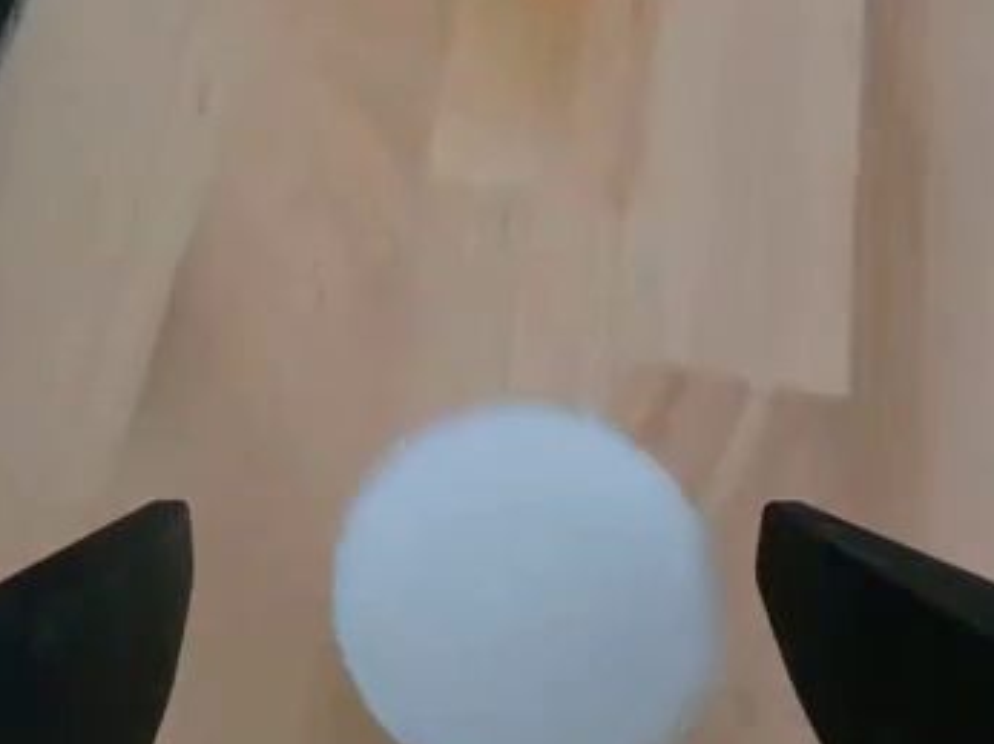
- viewer distance to the bottle: 10.6cm.
- the bottle lateral offset from jaws: 0.5cm right.
